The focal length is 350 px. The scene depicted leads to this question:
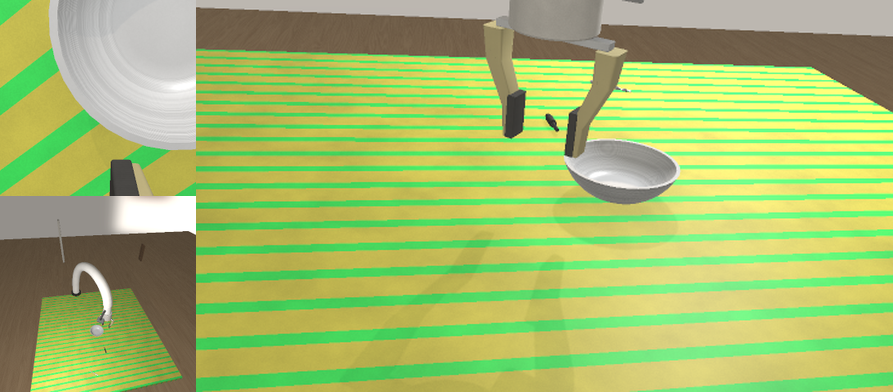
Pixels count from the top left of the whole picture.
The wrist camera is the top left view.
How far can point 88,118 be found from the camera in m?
0.16

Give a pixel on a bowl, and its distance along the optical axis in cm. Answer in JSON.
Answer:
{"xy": [187, 16], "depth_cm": 14.3}

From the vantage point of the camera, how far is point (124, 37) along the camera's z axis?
0.15 meters

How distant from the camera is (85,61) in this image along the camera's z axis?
13.6 cm

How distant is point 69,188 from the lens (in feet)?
0.55

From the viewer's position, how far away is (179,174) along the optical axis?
0.547 ft
